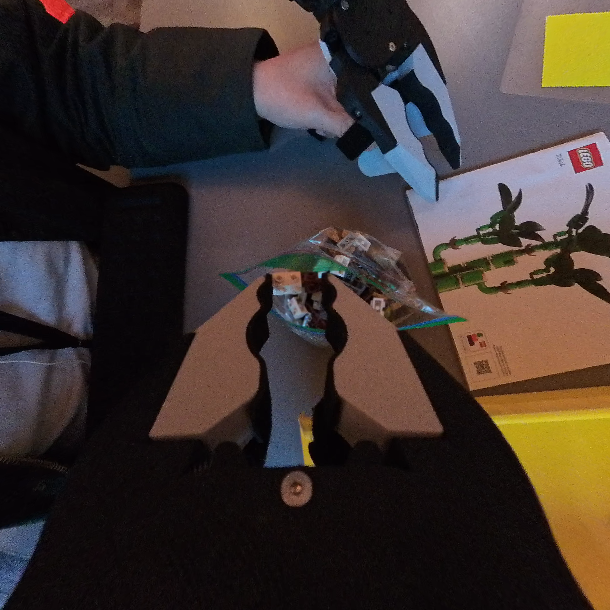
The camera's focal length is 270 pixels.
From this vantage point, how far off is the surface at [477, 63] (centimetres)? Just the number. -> 27.6
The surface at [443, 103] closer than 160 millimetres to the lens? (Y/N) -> N
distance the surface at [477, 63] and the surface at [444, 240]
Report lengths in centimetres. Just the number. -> 19.1
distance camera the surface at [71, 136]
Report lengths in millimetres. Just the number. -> 277
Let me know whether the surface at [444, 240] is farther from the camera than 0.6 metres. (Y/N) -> N
